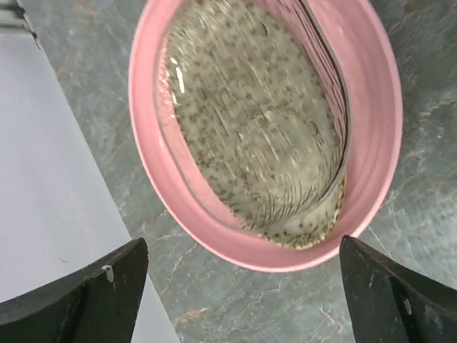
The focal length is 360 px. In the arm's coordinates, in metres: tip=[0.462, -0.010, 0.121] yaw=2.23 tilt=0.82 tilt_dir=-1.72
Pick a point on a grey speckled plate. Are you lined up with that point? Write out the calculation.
Grey speckled plate: pixel (252, 115)
Spot straight below the gripper: (332, 192)
Gap right in the picture ≈ -0.059 m
Gap up in the picture ≈ 0.041 m
Picture right, in the arm's axes = (cos(yaw), sin(yaw)) = (cos(2.23), sin(2.23)) = (-0.612, 0.790)
Picture up, in the arm's axes = (-sin(yaw), cos(yaw)) = (-0.790, -0.612)
Move = gap right × picture right + gap up × picture up = -0.059 × (-0.612, 0.790) + 0.041 × (-0.790, -0.612) = (0.004, -0.072) m
Target = tip + move = (0.462, -0.010) + (0.004, -0.072) = (0.466, -0.082) m
Length of the move = √(0.004² + (-0.072)²) = 0.072 m
Lined up (within 0.02 m)? 0.072 ≥ 0.02, so no
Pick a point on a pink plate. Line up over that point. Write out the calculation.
Pink plate: pixel (381, 115)
Spot straight below the gripper: (332, 192)
Gap right in the picture ≈ 0.026 m
Gap up in the picture ≈ 0.046 m
Picture right, in the arm's axes = (cos(yaw), sin(yaw)) = (cos(2.23), sin(2.23)) = (-0.612, 0.790)
Picture up, in the arm's axes = (-sin(yaw), cos(yaw)) = (-0.790, -0.612)
Move = gap right × picture right + gap up × picture up = 0.026 × (-0.612, 0.790) + 0.046 × (-0.790, -0.612) = (-0.052, -0.008) m
Target = tip + move = (0.462, -0.010) + (-0.052, -0.008) = (0.410, -0.018) m
Length of the move = √((-0.052)² + (-0.008)²) = 0.053 m
Lined up before the move (within 0.02 m)? 0.053 ≥ 0.02, so no
